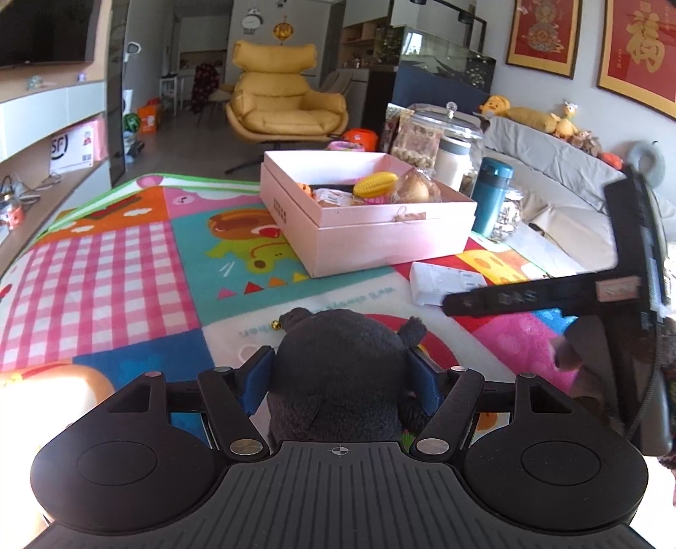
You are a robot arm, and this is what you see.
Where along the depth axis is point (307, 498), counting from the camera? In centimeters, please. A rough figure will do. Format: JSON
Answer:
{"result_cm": 5}
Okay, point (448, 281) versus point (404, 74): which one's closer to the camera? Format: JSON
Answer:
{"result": "point (448, 281)"}
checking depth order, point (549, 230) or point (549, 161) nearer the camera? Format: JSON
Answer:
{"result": "point (549, 230)"}
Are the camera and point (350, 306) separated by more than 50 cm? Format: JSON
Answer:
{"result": false}
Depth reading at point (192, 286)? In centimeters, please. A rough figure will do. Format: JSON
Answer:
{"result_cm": 25}
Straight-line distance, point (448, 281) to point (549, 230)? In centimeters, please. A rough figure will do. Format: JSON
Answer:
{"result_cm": 128}
